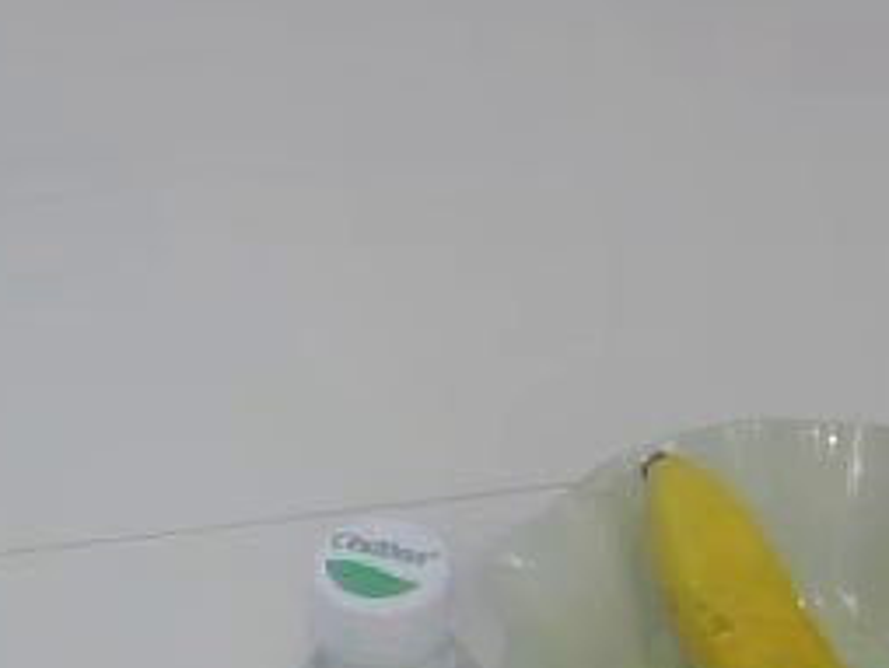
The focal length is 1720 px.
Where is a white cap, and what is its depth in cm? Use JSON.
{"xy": [383, 568], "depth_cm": 36.0}
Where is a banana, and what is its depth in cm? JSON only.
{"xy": [747, 631], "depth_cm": 52.0}
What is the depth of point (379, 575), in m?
0.359
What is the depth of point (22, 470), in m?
0.678
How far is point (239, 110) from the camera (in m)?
0.889
